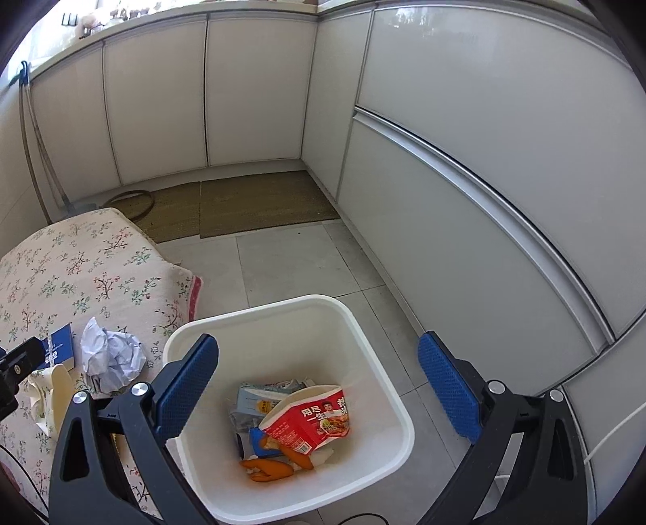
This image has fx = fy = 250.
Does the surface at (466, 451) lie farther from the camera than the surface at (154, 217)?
No
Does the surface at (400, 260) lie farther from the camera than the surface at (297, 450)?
Yes
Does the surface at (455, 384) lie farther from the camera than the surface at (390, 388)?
No
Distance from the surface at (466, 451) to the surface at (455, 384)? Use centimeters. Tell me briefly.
approx 55.6 centimetres
